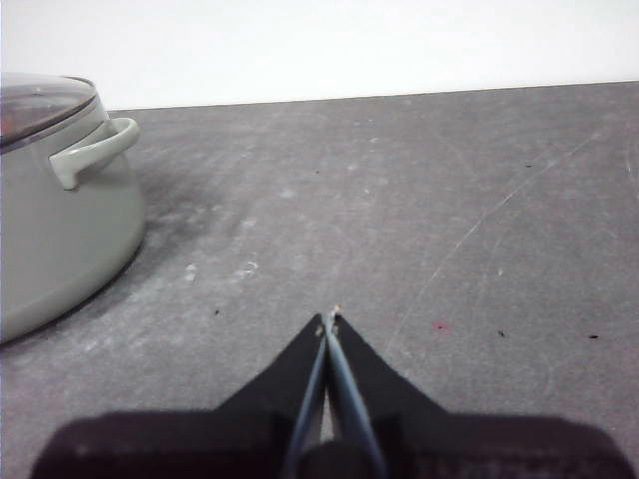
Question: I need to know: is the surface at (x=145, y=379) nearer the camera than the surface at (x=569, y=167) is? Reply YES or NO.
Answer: YES

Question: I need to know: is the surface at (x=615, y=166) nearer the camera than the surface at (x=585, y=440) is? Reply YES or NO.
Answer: NO

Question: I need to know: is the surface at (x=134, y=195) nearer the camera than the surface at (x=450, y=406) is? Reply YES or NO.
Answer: NO

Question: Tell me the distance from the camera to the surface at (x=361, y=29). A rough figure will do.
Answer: 70 cm

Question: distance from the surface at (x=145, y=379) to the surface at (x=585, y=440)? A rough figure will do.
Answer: 28 cm

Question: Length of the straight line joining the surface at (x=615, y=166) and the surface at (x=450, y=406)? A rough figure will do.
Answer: 34 cm

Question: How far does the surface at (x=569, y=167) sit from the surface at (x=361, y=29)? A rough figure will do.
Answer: 40 cm

